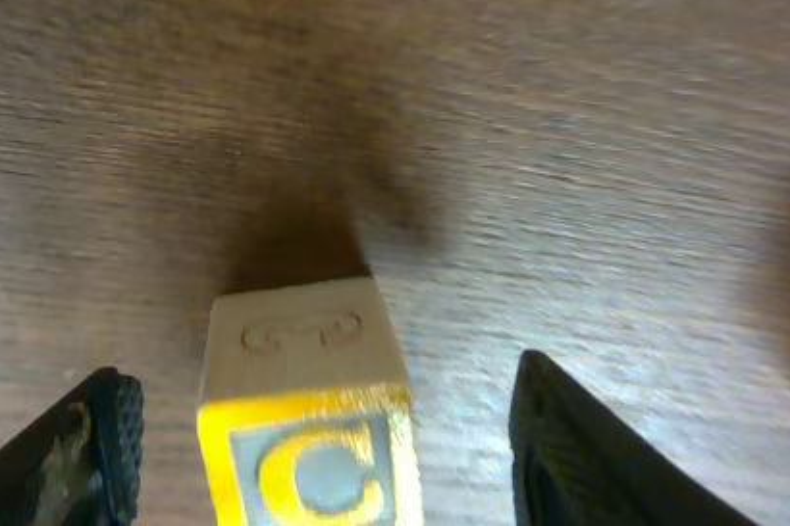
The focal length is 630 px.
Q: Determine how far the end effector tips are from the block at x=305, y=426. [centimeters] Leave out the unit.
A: 0.9
